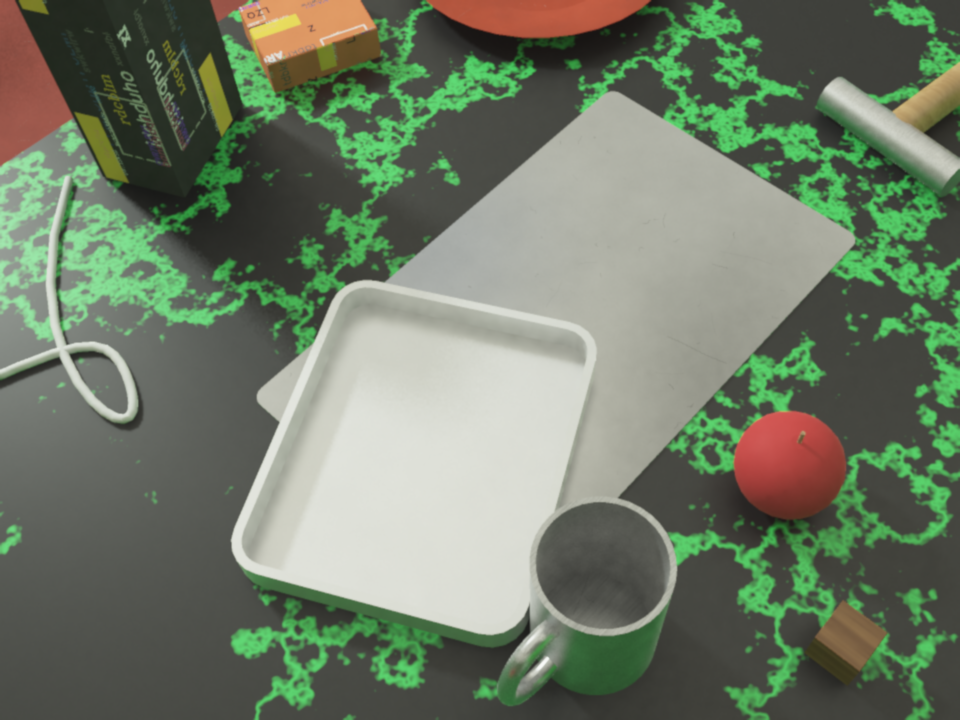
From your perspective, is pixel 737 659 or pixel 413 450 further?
pixel 413 450

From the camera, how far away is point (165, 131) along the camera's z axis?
73.8cm

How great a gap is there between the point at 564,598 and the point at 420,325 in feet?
0.670

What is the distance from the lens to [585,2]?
0.869 m

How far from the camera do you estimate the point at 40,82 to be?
2.134 metres

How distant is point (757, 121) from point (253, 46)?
388 millimetres

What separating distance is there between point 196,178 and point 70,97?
0.337 feet

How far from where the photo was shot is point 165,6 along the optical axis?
0.700 m

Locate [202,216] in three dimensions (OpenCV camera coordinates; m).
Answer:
(-0.196, -0.101, 0.777)

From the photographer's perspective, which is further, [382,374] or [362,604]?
[382,374]

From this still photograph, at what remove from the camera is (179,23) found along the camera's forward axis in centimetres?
72.0

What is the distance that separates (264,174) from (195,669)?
35.9 cm

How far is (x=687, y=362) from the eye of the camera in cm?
69.5

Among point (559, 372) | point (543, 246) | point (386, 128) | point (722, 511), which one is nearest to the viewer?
point (722, 511)

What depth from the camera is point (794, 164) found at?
779 mm

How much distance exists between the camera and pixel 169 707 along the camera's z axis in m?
0.596

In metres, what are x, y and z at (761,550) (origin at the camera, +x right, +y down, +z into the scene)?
(0.161, 0.109, 0.628)

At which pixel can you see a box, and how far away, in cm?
(308, 38), 82.7 cm
